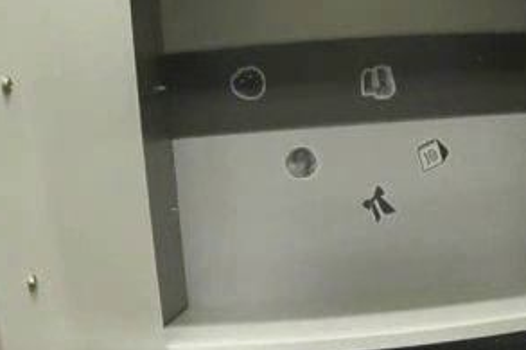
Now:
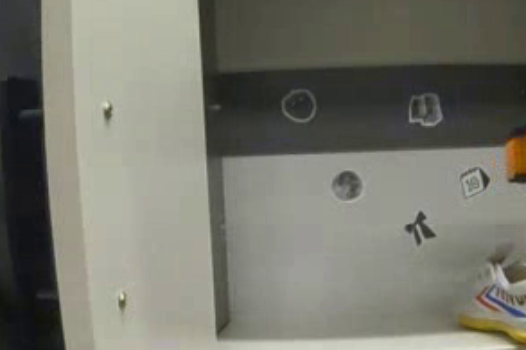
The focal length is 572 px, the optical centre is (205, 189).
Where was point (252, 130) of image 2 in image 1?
[201, 110]
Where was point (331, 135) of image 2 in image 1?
[282, 112]
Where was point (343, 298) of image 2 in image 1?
[303, 279]
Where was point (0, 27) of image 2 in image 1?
out of view
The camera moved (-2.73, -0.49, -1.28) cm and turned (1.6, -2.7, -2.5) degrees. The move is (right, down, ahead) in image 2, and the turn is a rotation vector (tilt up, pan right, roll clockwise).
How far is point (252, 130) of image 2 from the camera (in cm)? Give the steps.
Match in image 1: (201, 110)
Lens distortion: too large to triangulate
Depth by eye ≈ 72.1 cm
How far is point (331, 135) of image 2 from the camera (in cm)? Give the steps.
Match in image 1: (282, 112)
Lens distortion: too large to triangulate
Depth by eye ≈ 70.7 cm
